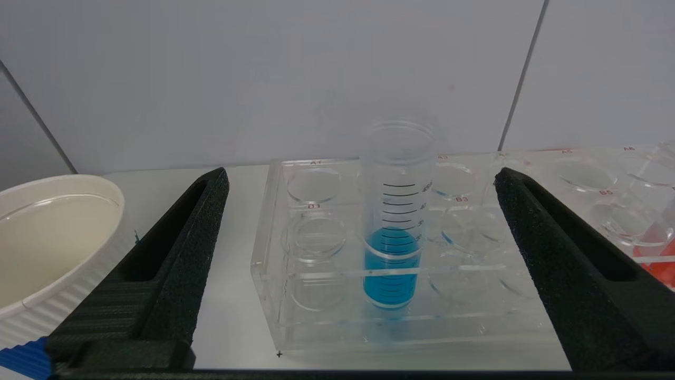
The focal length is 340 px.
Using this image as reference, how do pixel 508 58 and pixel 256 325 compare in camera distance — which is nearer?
pixel 256 325

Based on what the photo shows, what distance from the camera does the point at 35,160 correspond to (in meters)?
0.324

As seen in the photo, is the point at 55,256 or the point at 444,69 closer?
the point at 55,256

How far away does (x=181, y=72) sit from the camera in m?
0.268

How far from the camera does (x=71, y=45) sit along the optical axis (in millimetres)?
251

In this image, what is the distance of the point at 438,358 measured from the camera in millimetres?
191

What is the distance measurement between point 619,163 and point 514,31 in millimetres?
192

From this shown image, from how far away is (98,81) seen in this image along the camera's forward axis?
270mm

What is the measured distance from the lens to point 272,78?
10.72 inches

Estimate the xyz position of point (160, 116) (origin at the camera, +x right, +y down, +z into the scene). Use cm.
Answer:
(-15.1, -6.2, 29.4)

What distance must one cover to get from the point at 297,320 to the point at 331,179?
0.094m

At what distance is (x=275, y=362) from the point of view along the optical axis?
19.4 cm

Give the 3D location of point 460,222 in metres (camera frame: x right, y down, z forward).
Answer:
(0.080, 0.022, 0.215)

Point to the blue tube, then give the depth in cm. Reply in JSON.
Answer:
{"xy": [396, 220], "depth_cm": 14.2}

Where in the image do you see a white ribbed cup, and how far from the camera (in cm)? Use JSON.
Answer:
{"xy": [47, 248], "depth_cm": 16.4}

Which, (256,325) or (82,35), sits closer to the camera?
(256,325)

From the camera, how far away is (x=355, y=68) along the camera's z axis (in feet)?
0.878

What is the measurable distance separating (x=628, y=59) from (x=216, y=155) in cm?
35.8

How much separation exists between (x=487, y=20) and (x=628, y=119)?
181 millimetres
